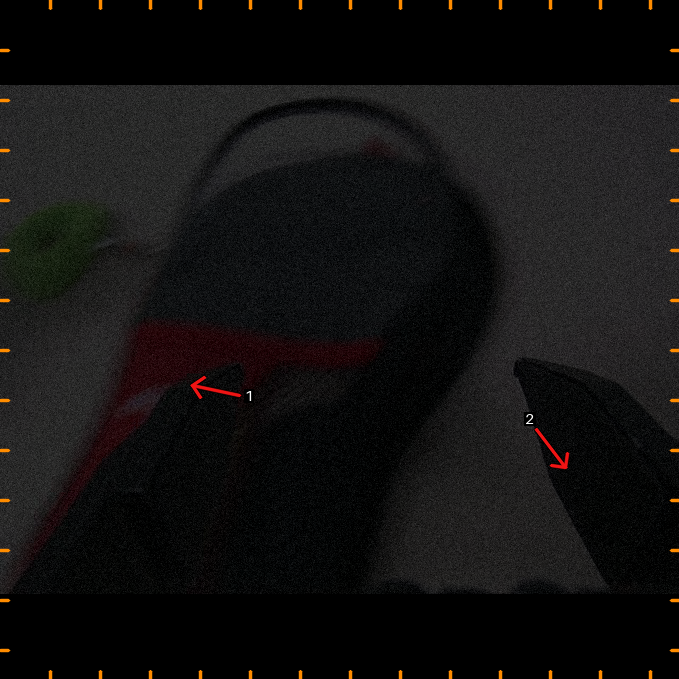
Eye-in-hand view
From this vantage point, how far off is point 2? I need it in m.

0.083 m

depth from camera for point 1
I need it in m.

0.081 m

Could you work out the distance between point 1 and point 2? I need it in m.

0.075 m

